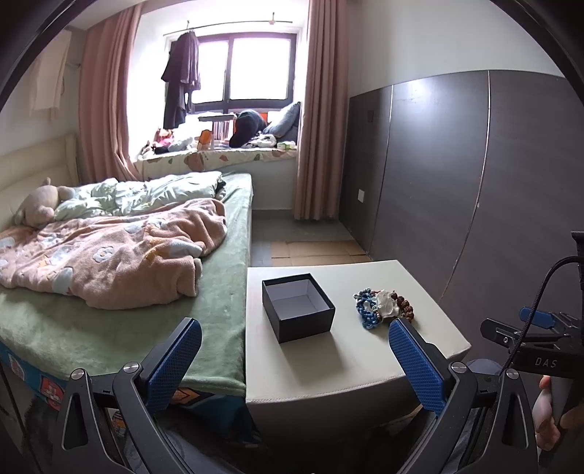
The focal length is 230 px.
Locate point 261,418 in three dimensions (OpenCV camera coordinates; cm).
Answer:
(-5.2, 26.5, 28.9)

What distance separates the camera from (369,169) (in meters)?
1.422

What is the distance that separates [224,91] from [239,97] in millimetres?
210

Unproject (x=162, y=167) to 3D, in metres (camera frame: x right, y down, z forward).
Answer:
(-1.156, -0.763, 1.633)

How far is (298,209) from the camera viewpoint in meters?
1.886

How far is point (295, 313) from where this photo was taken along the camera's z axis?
431 mm

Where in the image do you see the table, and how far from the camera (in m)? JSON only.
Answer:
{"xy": [404, 355], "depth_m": 0.090}

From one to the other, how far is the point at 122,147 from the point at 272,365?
2172mm

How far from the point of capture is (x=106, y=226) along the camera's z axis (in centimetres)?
64.8

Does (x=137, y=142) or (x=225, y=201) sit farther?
(x=137, y=142)

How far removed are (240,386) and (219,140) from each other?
2.470m

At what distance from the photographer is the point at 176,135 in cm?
214.3

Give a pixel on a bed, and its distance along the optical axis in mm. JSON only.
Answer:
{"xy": [120, 328], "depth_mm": 337}

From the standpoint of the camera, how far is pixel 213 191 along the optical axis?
976mm

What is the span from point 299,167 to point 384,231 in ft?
2.775

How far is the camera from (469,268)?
25.97 inches

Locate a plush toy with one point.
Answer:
(38, 206)

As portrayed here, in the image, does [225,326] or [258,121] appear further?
[258,121]

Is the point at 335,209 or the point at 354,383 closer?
the point at 354,383

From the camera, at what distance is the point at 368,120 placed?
1.338m

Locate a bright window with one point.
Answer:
(252, 69)
